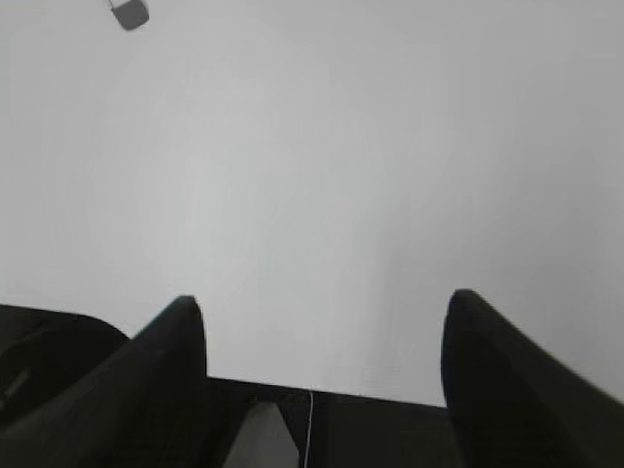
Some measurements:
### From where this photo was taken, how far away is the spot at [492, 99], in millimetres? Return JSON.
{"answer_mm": 286}

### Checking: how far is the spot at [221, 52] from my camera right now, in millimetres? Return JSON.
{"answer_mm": 295}

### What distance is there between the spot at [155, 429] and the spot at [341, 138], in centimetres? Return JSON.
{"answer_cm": 22.0}

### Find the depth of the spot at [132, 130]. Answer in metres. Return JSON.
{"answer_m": 0.299}

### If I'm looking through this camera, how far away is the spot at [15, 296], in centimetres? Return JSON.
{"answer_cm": 30.5}

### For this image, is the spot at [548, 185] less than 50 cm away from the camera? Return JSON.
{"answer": true}

